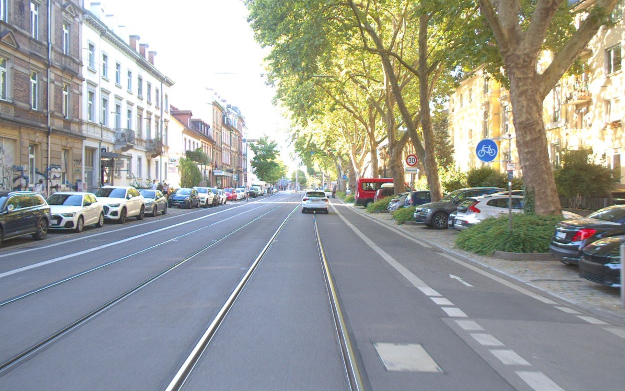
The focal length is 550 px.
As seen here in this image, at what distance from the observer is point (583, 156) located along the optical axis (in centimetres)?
2699

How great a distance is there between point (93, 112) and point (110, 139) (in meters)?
3.82

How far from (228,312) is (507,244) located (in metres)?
9.21

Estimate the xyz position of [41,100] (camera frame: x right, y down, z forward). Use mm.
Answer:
(-15146, -5082, 30965)

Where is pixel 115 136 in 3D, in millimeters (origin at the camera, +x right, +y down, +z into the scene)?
(-15370, -4388, 43289)

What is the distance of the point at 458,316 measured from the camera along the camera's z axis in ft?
23.0

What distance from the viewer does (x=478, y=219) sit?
18.1 meters

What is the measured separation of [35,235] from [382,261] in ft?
38.5

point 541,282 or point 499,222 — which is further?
point 499,222

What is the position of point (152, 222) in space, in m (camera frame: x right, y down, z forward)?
(-7.55, 1.21, 26.21)

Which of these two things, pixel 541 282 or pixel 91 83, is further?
pixel 91 83

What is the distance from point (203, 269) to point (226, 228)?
35.4 feet

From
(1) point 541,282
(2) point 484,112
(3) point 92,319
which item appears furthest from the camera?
(2) point 484,112

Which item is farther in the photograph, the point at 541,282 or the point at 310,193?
the point at 310,193

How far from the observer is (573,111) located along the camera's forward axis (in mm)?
35709

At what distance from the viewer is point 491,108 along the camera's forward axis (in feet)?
161

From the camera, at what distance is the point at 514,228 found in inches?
558

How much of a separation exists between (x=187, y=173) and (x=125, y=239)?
49.6 metres

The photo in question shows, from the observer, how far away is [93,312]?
274 inches

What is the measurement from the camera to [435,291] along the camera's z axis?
870 centimetres

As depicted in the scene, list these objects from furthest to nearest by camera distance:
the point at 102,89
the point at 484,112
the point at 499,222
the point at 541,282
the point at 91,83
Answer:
the point at 484,112
the point at 102,89
the point at 91,83
the point at 499,222
the point at 541,282

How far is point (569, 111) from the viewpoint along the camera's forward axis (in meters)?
36.3

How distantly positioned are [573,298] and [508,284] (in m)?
1.40
